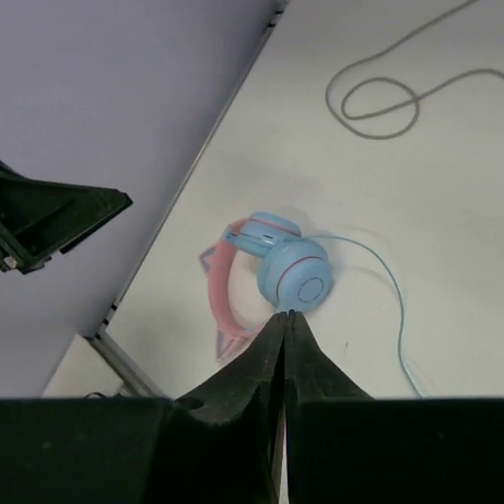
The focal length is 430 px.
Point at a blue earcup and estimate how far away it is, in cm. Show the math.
Location: (295, 278)
Opposite edges: (258, 276), (331, 276)
Size in pixels = 331 - 258 = 73 px
Physical size: about 8.2 cm
Depth = focal length * physical size / size in pixels = 430 * 8.2 / 73 = 48.3 cm
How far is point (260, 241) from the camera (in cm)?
50.1
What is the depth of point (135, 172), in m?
0.759
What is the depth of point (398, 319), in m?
0.455
